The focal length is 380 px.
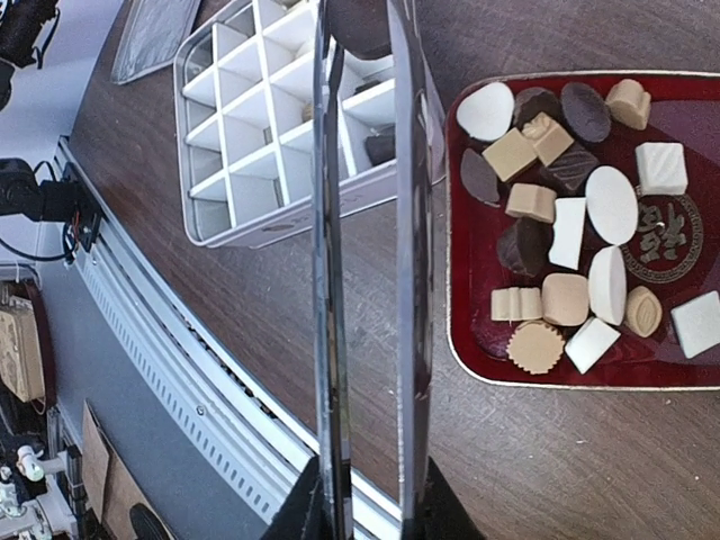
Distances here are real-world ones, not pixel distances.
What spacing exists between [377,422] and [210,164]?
0.23 metres

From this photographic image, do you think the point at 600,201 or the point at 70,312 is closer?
the point at 600,201

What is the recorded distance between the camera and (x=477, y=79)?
0.689 ft

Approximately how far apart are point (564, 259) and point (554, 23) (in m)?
0.15

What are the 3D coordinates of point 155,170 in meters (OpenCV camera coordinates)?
(-0.228, -0.105, 0.364)

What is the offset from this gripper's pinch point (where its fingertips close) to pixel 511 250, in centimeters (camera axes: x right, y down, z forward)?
(7.0, -6.3, 8.7)

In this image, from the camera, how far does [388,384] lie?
24.3cm

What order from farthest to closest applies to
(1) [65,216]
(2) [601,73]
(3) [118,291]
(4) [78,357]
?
(4) [78,357] → (1) [65,216] → (3) [118,291] → (2) [601,73]

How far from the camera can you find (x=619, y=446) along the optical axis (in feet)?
0.57

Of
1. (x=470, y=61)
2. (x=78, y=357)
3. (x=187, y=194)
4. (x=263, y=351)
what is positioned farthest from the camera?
(x=78, y=357)

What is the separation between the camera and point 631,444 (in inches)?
6.70

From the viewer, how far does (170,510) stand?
380 mm

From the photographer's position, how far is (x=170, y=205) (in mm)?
349

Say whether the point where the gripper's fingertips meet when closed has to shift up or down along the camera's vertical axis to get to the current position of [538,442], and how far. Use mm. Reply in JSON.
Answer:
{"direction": "down", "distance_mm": 51}

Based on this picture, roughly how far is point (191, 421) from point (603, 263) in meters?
0.38

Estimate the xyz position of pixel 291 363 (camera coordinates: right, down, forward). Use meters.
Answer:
(-0.056, 0.073, 0.279)

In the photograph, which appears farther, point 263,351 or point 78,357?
point 78,357

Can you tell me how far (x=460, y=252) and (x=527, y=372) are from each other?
75 mm

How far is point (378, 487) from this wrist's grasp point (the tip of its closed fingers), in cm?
18.9

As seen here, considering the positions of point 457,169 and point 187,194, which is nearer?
point 457,169

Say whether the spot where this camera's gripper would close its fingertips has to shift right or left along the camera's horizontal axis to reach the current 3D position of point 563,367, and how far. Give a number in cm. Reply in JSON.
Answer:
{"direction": "right", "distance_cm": 10.3}

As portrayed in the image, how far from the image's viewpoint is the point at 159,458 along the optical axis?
37.8 cm

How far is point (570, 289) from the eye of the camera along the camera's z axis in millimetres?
178

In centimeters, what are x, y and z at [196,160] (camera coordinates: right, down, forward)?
(-13.1, -8.2, 26.8)

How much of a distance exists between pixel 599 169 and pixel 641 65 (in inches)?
3.25

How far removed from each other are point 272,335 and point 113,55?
1.734 feet

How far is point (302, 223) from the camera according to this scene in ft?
0.81
